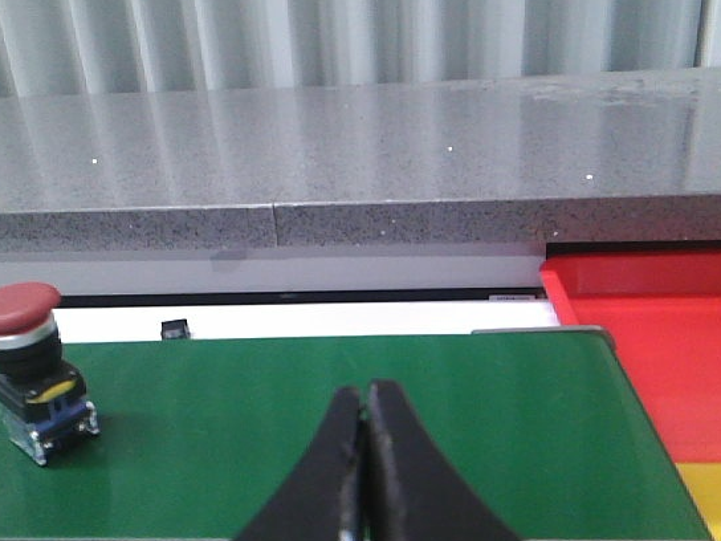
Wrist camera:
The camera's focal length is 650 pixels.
Question: Depth to the spot at [139, 5], please. Give it in mm. Roughly is fine. Don't use digits.
Answer: nine hundred fifty-six millimetres

Question: Depth to the spot at [521, 289], please. Give it in mm. Roughly is fine. Don't use digits.
Answer: five hundred sixty-three millimetres

Question: Which is further off, the spot at [406, 302] or the spot at [145, 446]?
Answer: the spot at [406, 302]

